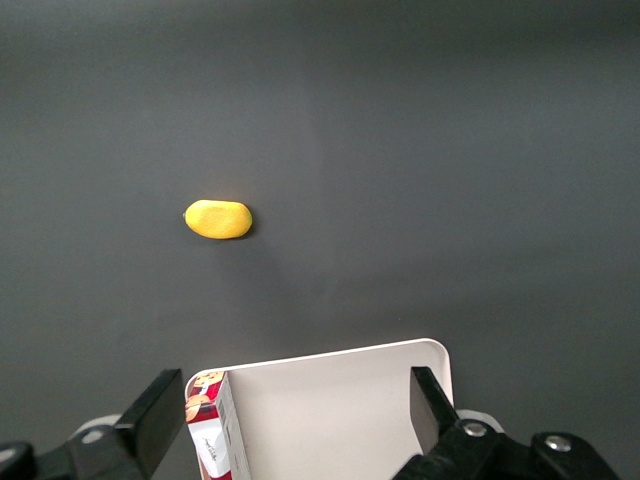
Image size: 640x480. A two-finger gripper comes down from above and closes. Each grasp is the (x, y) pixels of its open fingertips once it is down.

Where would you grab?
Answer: [[220, 193], [221, 243]]

